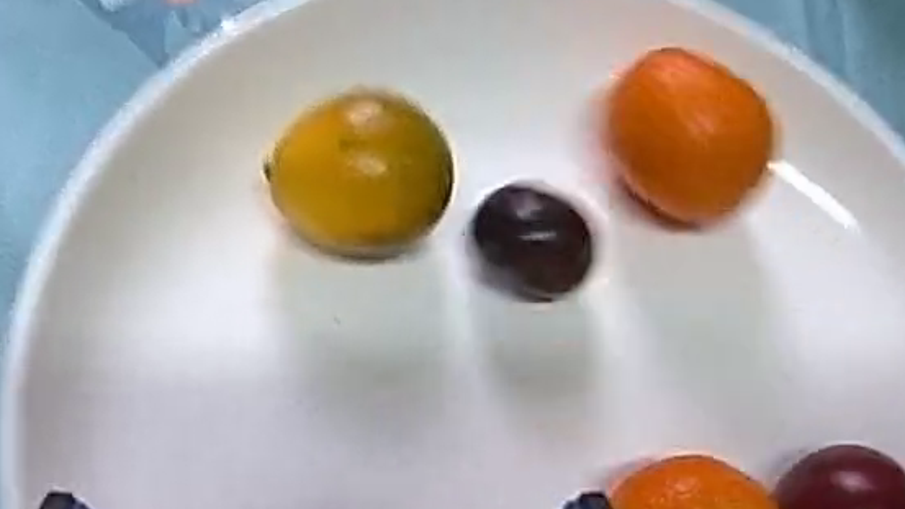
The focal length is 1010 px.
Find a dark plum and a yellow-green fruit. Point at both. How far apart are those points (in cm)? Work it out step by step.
Dark plum: pixel (532, 239), depth ≈ 23.0 cm
Yellow-green fruit: pixel (360, 174), depth ≈ 22.2 cm
Gap in the image plane ≈ 4.3 cm
Depth gap = 23.0 - 22.2 = 0.8 cm
Straight-line distance = sqrt(gap in the image plane^2 + depth gap^2) = sqrt(4.3^2 + 0.8^2) = 4.4 cm
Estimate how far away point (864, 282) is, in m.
0.251
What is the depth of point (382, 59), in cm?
25.6
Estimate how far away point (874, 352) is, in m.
0.245
